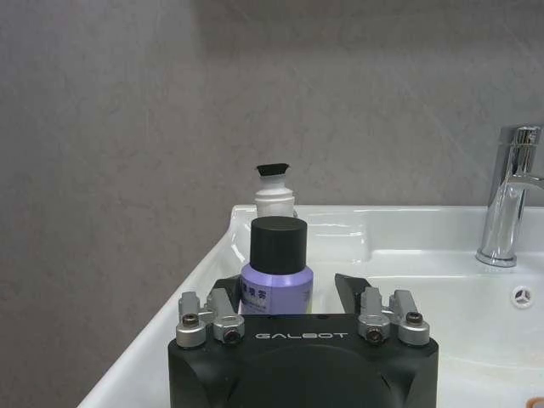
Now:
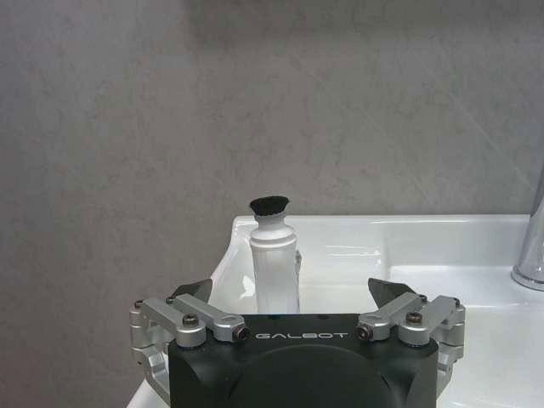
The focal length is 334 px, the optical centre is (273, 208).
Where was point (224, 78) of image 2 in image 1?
[229, 82]
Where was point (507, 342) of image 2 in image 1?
[472, 307]
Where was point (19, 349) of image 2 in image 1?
[13, 338]
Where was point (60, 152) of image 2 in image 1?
[75, 144]
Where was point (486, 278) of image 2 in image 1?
[455, 258]
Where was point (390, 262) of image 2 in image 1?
[372, 246]
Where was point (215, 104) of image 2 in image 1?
[220, 104]
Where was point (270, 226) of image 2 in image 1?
[273, 185]
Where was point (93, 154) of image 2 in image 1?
[106, 146]
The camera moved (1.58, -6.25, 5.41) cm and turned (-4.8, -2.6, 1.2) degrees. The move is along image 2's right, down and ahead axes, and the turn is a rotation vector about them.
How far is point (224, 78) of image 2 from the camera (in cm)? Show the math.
Same point in image 1: (229, 82)
Lens distortion: small
Without the rotation = (229, 82) rotated by (4.8, 2.6, -1.2) degrees = (240, 51)
Disparity in y = 51 − 78 = -27 px
Pixels from centre = 51 − 208 = -157 px
Depth = (focal length × move down − pixels from centre × move ahead) ÷ disparity = (334 × (-6.25) − (-157) × 5.41) ÷ (-27) = (-2087.5 − (-849.37)) ÷ (-27) = -1238.13 ÷ (-27) = 45.9 cm
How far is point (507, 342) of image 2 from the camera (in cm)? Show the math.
Same point in image 1: (472, 307)
Lens distortion: small
Without the rotation = (472, 307) rotated by (4.8, 2.6, -1.2) degrees = (490, 275)
Disparity in y = 275 − 342 = -67 px
Pixels from centre = 275 − 208 = 67 px
Depth = (focal length × move down − pixels from centre × move ahead) ÷ disparity = (334 × (-6.25) − 67 × 5.41) ÷ (-67) = (-2087.5 − 362.47) ÷ (-67) = -2449.97 ÷ (-67) = 36.6 cm
